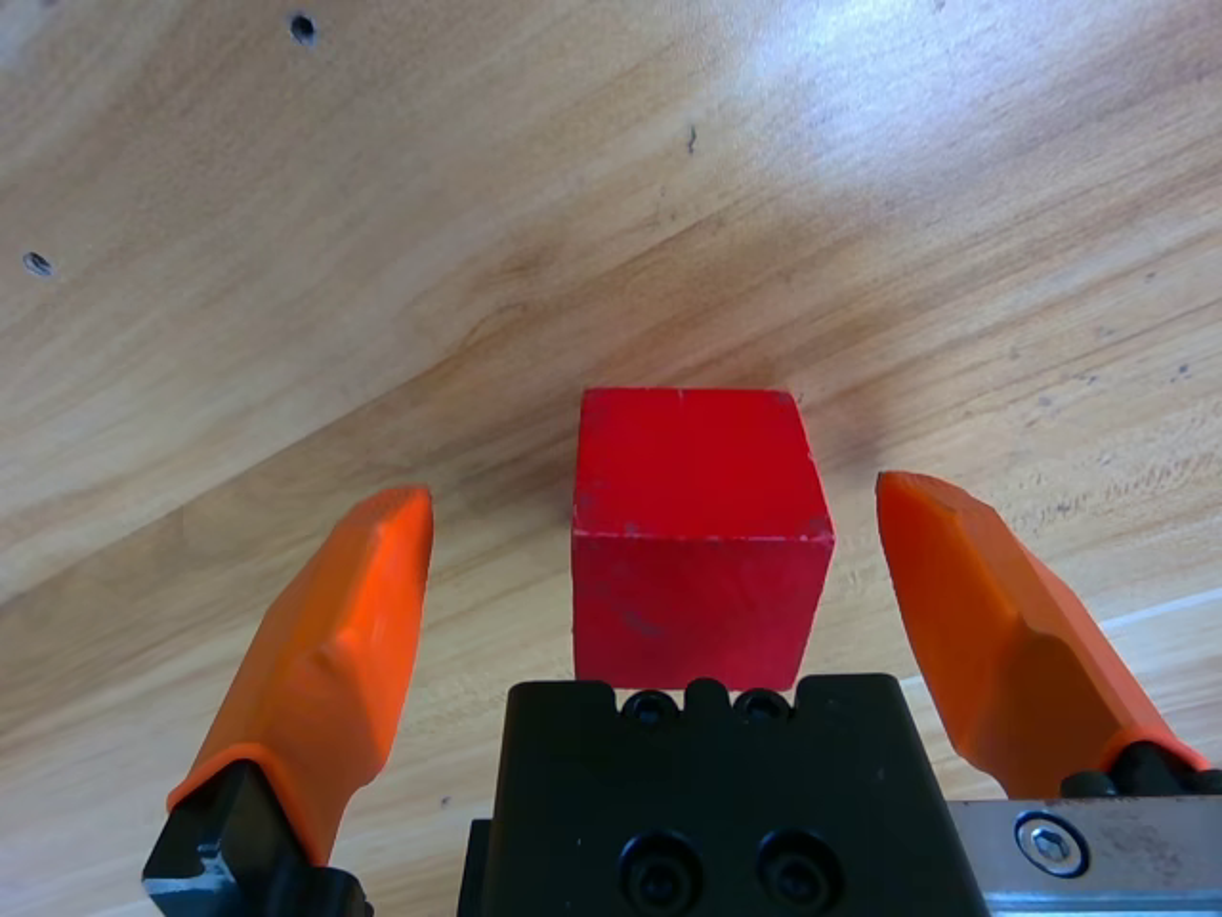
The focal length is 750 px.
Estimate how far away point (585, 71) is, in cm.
11.0
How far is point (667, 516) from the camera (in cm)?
11.2
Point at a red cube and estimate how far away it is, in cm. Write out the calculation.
Pixel: (701, 537)
Edge pixels: (571, 538), (833, 538)
Span in the image = 833 - 571 = 262 px
Real span: about 3.8 cm
Depth = focal length * real span / span in the image = 750 * 3.8 / 262 = 10.9 cm
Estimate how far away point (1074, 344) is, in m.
0.136
